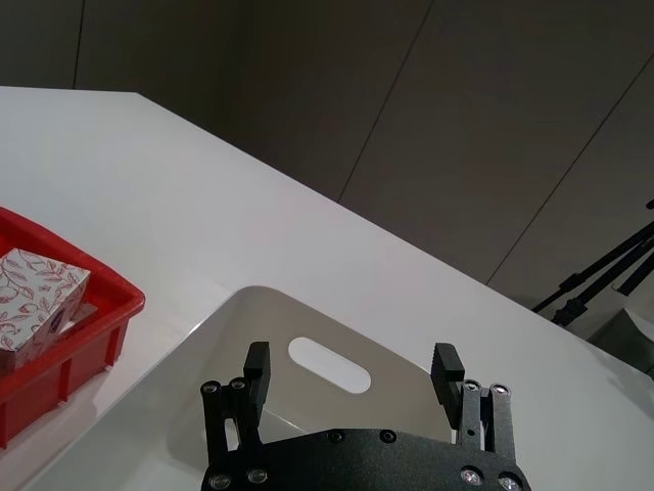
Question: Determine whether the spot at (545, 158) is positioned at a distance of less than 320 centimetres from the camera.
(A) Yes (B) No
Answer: (A) Yes

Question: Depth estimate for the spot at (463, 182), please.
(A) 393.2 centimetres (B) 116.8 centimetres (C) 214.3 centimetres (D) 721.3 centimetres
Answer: (C) 214.3 centimetres

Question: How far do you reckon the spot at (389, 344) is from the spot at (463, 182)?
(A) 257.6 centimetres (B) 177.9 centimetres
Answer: (B) 177.9 centimetres

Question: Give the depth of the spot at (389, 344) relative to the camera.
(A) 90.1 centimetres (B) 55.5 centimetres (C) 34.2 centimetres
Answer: (B) 55.5 centimetres

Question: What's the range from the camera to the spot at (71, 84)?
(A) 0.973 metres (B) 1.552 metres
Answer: (B) 1.552 metres

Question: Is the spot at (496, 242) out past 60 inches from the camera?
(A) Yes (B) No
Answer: (A) Yes

